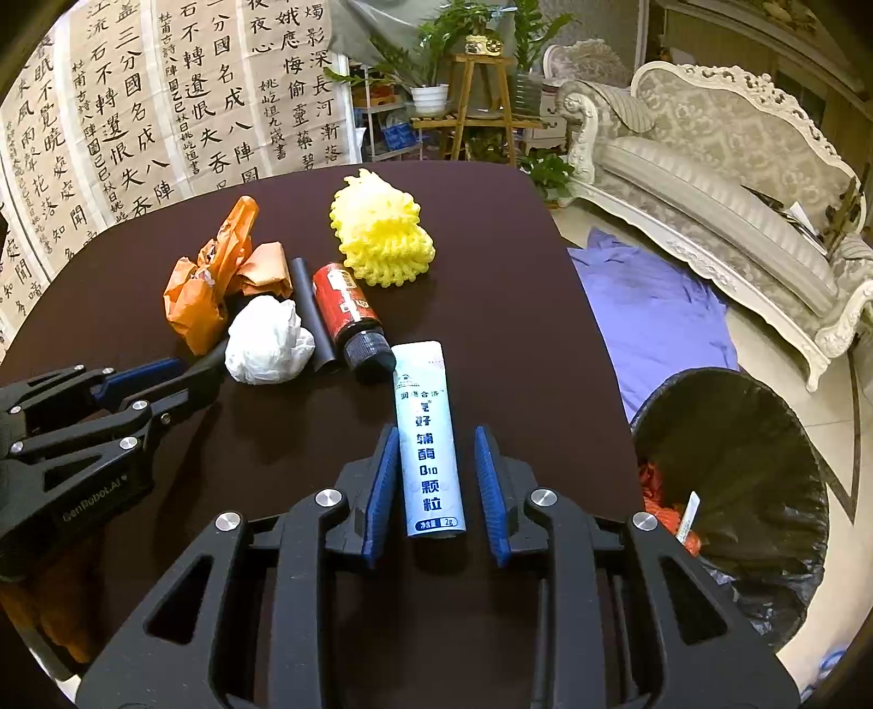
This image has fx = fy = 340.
Someone wants to drag the purple cloth at [655, 306] to the pale blue sachet. Do they drag it right or left in the picture?
A) left
B) right
Answer: A) left
right or left: where does the black cap at [368, 352] have to go to get to the purple cloth at [655, 306]?
A) right
B) left
Answer: A) right
In the wrist camera image, does the white crumpled tissue need to be moved right or left to be at the purple cloth at [655, 306]?
A) left
B) right
Answer: B) right
Horizontally in the photo, is the path from the black strip to the purple cloth at [655, 306] to the right or to the left?
A) left
B) right
Answer: B) right
